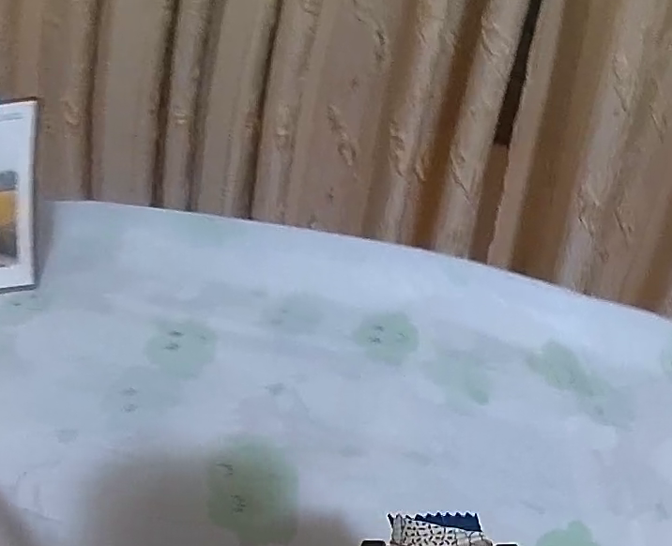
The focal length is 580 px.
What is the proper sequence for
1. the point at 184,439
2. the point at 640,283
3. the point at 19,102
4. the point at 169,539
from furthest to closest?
the point at 640,283 > the point at 19,102 > the point at 184,439 > the point at 169,539

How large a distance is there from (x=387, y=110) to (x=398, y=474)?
2.227 feet

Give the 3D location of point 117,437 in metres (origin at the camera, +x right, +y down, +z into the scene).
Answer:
(-0.113, 0.077, 0.270)

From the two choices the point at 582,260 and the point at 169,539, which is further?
the point at 582,260

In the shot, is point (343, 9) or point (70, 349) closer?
point (70, 349)

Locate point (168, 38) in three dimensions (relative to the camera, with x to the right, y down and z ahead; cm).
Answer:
(-27.4, -38.2, 84.6)

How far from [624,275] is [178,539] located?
2.855ft

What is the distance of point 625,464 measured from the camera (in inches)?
11.34

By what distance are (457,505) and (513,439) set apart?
0.222ft

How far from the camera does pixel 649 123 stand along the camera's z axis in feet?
2.625

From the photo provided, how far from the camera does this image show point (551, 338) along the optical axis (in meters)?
0.412

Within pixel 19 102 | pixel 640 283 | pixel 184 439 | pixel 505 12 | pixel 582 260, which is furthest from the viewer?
pixel 640 283

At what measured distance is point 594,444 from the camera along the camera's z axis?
0.303 m

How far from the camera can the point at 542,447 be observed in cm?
29.7

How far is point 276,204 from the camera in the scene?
88.4cm

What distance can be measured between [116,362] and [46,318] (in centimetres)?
8.3

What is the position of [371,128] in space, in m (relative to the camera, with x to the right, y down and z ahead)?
(0.049, -0.230, 0.892)

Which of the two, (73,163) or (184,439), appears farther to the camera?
(73,163)

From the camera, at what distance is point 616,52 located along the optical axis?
0.658 m

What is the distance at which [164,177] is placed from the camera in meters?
0.940

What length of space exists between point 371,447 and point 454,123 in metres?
0.628

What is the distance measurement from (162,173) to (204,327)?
637 millimetres

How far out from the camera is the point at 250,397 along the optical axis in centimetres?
31.2
